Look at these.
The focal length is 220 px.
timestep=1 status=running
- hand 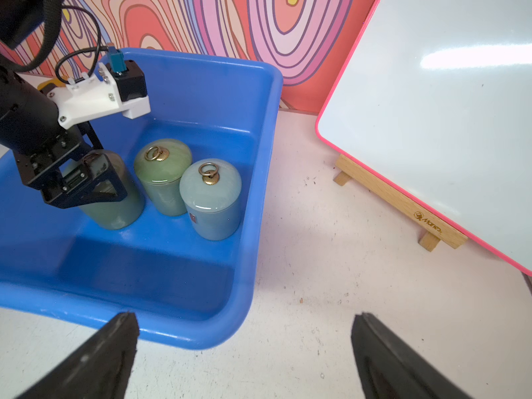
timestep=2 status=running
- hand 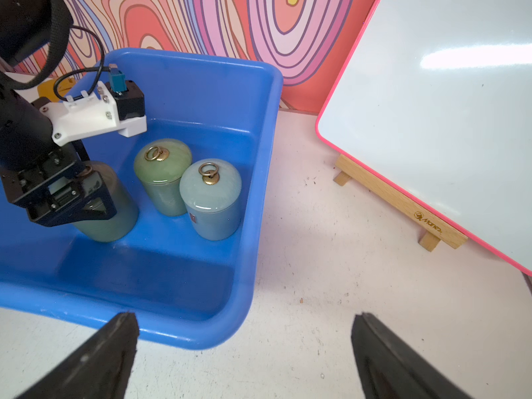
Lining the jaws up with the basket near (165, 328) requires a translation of 0.066m to the left and 0.073m down.
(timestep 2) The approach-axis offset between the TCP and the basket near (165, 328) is 0.050m.
